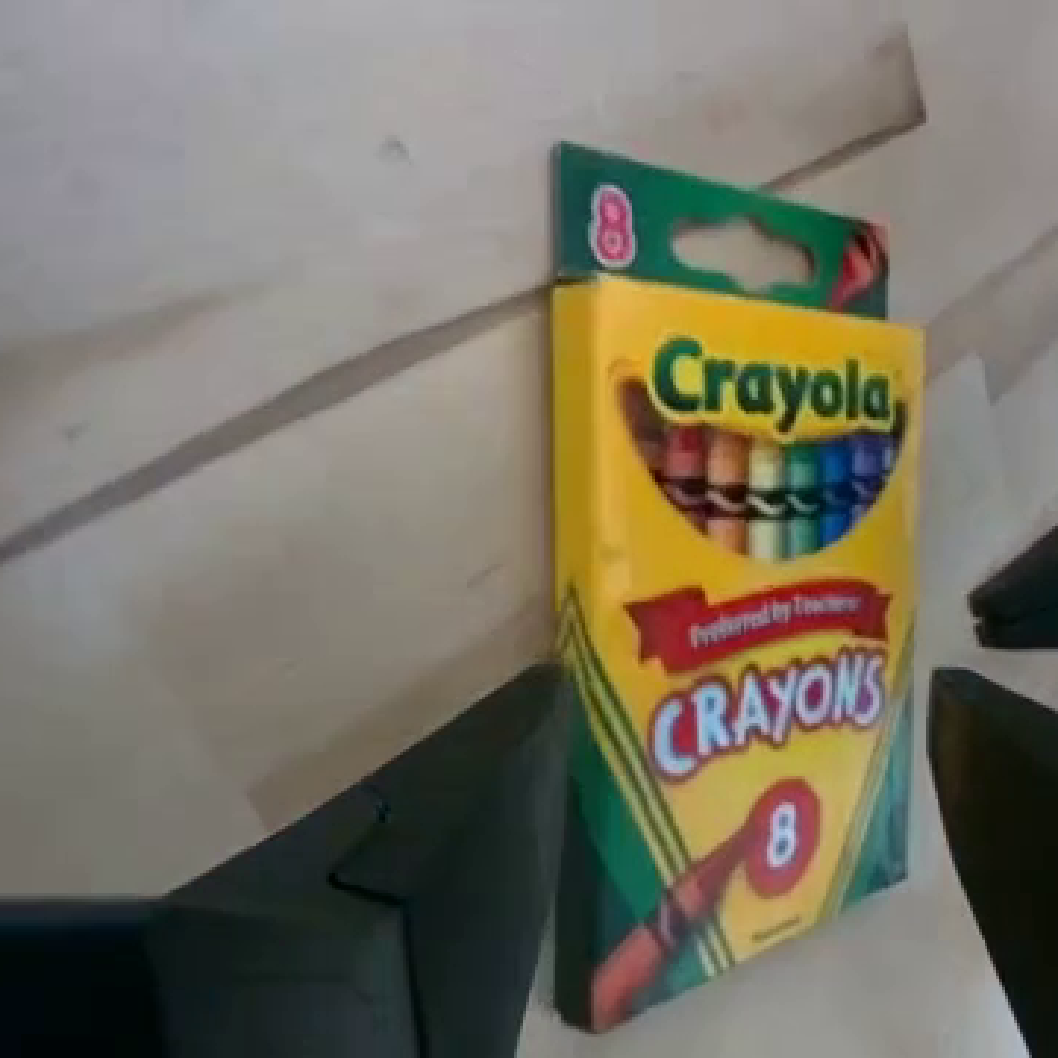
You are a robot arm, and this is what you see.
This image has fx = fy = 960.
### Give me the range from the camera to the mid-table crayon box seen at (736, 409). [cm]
13.2 cm

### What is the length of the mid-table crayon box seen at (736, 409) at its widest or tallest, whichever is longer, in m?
0.114 m

